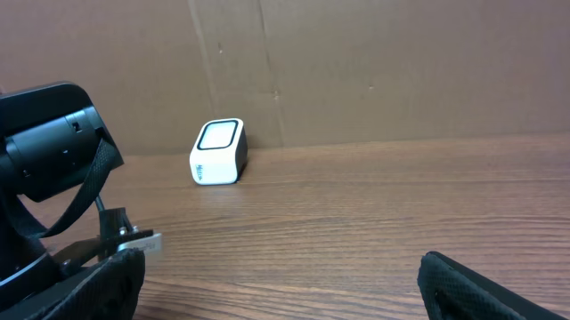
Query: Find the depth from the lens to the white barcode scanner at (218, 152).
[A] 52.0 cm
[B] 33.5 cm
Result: A
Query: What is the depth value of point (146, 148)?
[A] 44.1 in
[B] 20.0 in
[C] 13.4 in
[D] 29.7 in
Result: D
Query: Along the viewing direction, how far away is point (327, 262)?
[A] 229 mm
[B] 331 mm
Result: B
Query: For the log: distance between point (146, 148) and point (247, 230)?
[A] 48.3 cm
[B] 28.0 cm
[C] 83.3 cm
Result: A
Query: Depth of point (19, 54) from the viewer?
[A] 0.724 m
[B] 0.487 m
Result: A
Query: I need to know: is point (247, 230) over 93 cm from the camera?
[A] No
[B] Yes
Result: A
